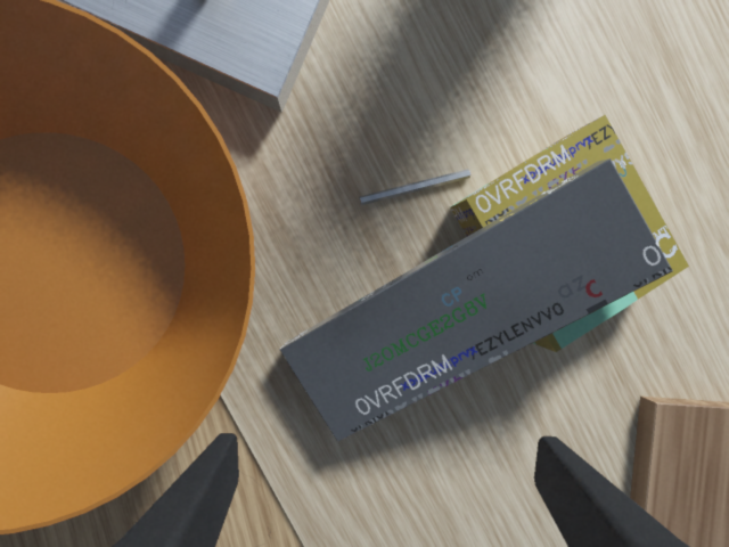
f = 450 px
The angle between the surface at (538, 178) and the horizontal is 0 deg.
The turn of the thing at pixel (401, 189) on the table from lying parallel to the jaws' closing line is 16 deg.
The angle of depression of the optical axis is 85 deg.
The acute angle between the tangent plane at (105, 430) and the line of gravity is 42 deg.
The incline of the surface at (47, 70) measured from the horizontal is 49 deg.
